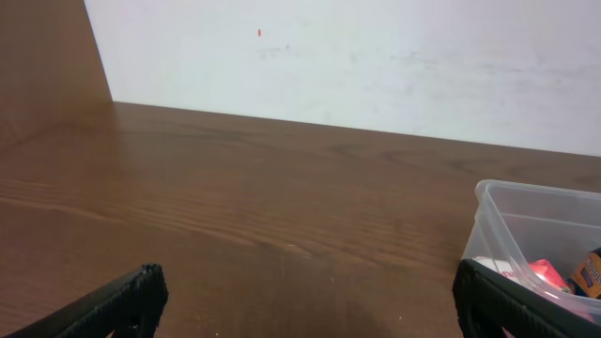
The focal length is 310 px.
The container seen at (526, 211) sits 29.9 cm from the camera.
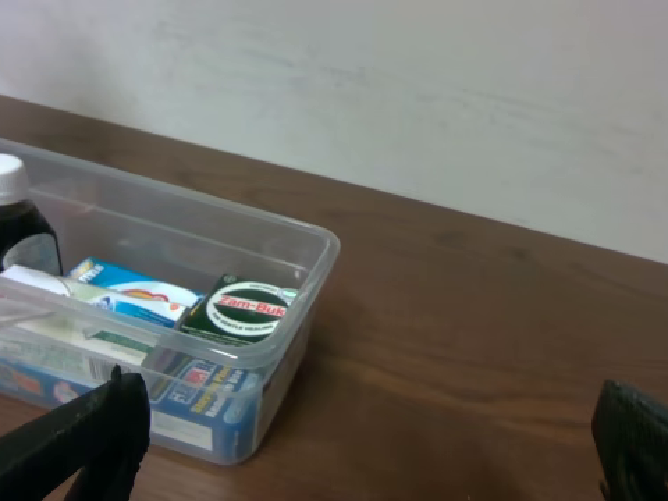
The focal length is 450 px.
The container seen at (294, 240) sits 32.1 cm from the camera.
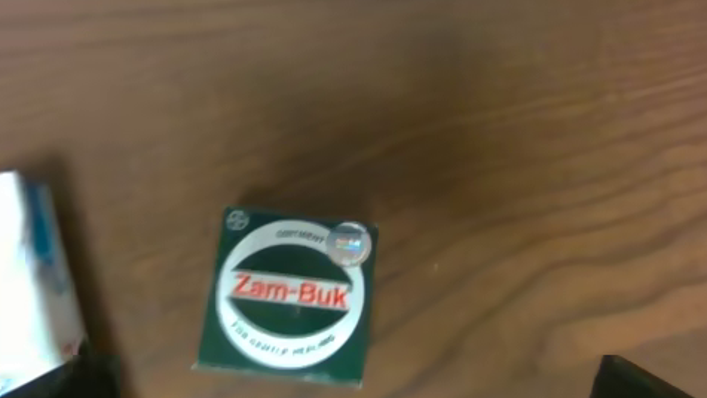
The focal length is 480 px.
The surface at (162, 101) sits 22.8 cm from the camera.
